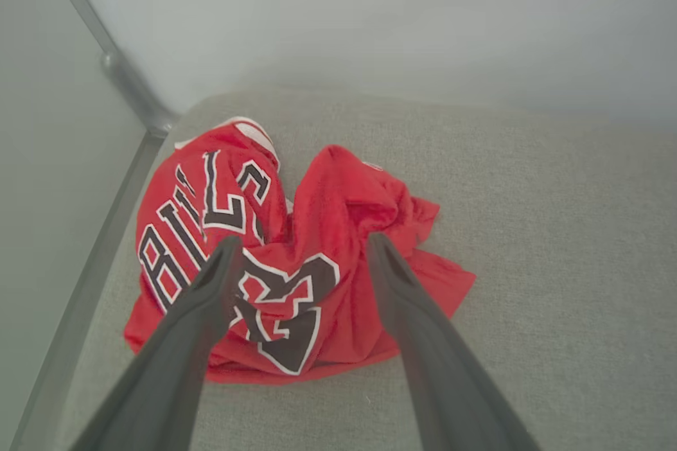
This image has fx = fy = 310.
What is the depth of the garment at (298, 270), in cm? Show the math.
Actual size ≈ 16.4 cm
Opposite edges: (265, 383), (335, 146)
Size in the image = √((335 − 265)² + (383 − 146)²) = 247 px
Depth = focal length × actual size ÷ size in the image = 310 × 16.4 ÷ 247 = 20.6 cm
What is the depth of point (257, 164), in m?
0.218
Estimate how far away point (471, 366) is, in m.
0.061
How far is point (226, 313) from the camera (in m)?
0.087
